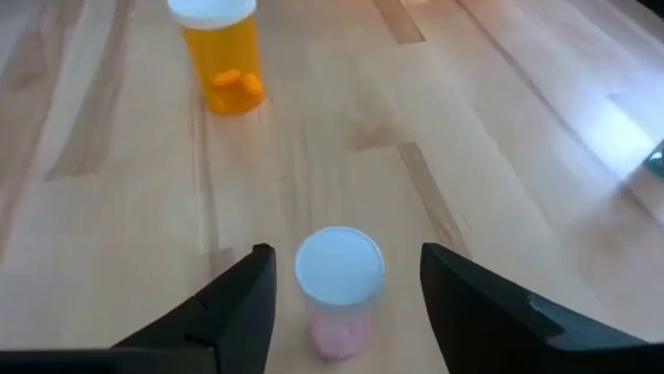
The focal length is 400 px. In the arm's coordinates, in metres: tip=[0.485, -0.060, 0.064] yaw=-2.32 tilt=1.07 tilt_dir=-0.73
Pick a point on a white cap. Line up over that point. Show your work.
White cap: pixel (341, 268)
Going straight down, the gripper lands at: (358, 268)
Error right in the image ≈ -0.004 m
Error up in the image ≈ 0.000 m
Image right, in the arm's axes = (cos(yaw), sin(yaw)) = (cos(-2.32), sin(-2.32)) = (-0.681, -0.732)
Image up, in the arm's axes = (-sin(yaw), cos(yaw)) = (0.732, -0.681)
Move = error right × image right + error up × image up = -0.004 × (-0.681, -0.732) + 0.000 × (0.732, -0.681) = (0.003, 0.003) m
New position = tip + move = (0.485, -0.060) + (0.003, 0.003) = (0.488, -0.057) m
Length of the move = √(0.003² + 0.003²) = 0.004 m
Lined up to begin with (within 0.02 m)? 0.004 < 0.02, so yes
